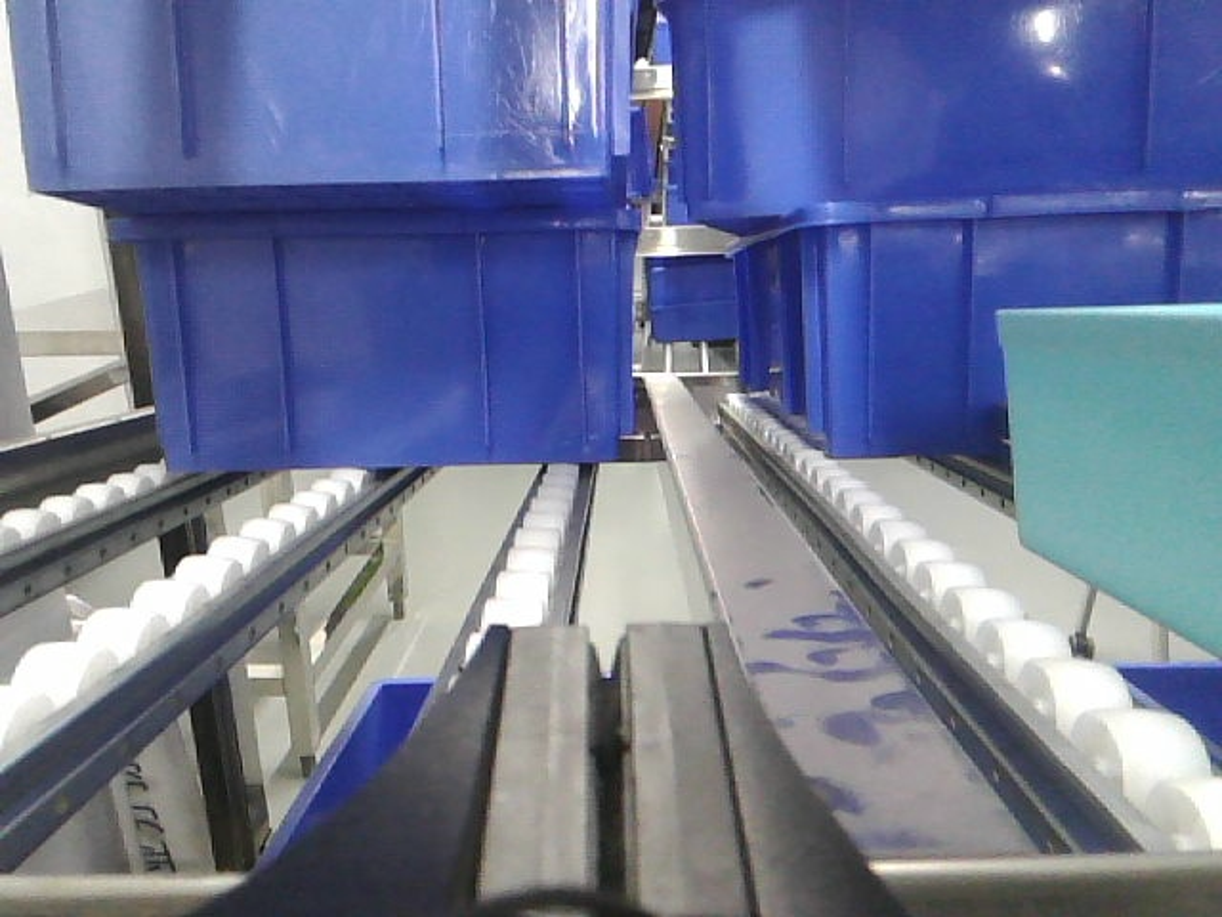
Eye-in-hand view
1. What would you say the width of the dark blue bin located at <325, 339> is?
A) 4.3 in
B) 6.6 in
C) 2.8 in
B)
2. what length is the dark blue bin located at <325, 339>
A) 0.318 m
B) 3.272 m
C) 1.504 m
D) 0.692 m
A)
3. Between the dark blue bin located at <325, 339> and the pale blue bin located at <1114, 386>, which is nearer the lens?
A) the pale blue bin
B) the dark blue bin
A)
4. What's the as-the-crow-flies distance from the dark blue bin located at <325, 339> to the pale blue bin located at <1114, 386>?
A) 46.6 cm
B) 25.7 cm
A)
